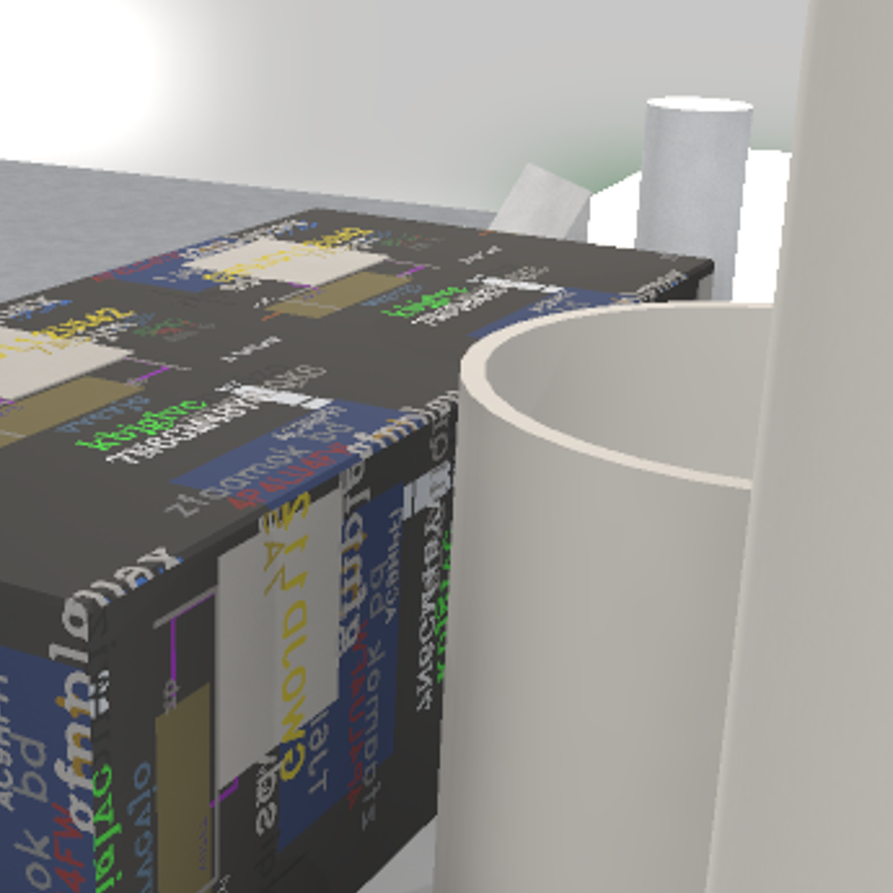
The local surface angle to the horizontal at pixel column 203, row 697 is 90 deg.
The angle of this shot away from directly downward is 72 deg.
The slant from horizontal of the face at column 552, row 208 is 60 deg.
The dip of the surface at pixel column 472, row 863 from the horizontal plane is 90 deg.
